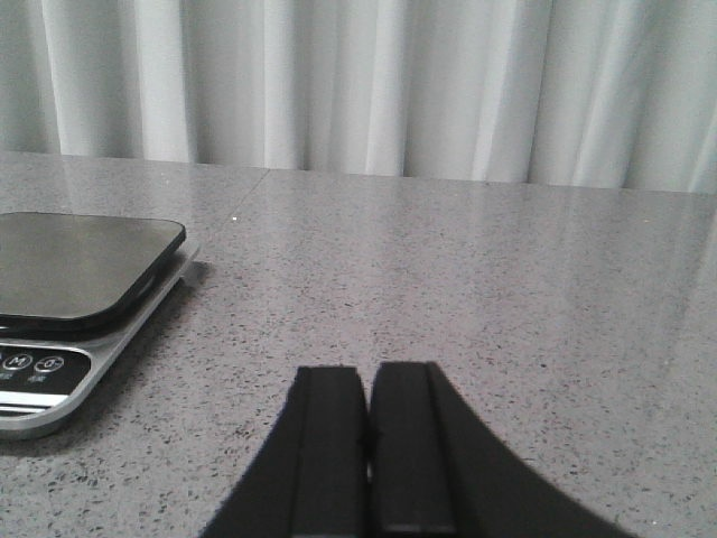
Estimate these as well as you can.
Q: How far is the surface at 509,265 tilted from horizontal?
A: Approximately 0 degrees
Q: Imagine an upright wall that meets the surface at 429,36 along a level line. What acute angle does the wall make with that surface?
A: Approximately 1 degree
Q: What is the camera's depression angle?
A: Approximately 23 degrees
